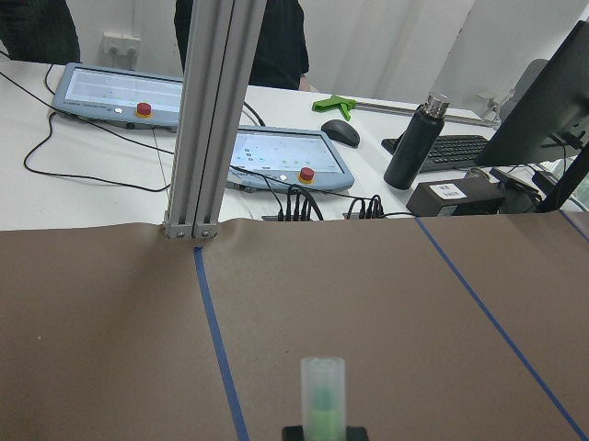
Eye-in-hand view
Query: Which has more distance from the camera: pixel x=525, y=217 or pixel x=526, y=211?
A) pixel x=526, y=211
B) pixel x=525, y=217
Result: A
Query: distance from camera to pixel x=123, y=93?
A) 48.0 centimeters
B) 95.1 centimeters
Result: B
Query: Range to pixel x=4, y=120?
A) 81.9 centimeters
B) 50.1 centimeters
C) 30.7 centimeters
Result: A
